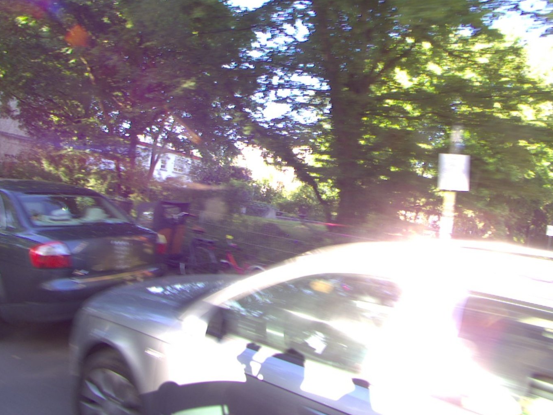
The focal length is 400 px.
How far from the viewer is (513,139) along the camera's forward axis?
7.45m

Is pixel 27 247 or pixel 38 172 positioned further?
pixel 38 172

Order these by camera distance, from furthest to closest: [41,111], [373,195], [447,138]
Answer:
[41,111], [373,195], [447,138]

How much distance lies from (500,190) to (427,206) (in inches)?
60.3

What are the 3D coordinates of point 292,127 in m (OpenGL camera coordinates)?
(0.42, 2.03, -10.66)

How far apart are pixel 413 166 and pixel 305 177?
87.0 inches

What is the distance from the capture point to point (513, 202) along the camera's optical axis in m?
7.65

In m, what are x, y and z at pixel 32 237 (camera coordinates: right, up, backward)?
(-2.20, -0.26, -3.57)

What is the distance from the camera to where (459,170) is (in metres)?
5.01

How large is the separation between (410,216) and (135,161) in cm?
951

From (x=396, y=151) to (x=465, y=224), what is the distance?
2.36 metres

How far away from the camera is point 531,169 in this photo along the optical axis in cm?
797

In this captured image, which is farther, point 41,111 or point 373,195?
point 41,111

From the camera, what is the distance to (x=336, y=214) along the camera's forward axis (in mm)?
8163

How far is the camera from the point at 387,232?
599cm

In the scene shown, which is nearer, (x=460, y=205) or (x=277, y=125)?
(x=460, y=205)

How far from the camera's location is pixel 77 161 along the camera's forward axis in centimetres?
1211

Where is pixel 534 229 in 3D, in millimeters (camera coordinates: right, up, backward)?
(30949, -2528, -49653)

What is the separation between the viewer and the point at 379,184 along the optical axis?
834 centimetres

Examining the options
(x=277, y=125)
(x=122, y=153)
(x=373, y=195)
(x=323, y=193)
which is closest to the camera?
(x=373, y=195)

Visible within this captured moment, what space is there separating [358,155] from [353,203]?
0.97 m

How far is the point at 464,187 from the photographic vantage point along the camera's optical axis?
16.4 ft

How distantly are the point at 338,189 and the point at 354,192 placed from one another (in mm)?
393
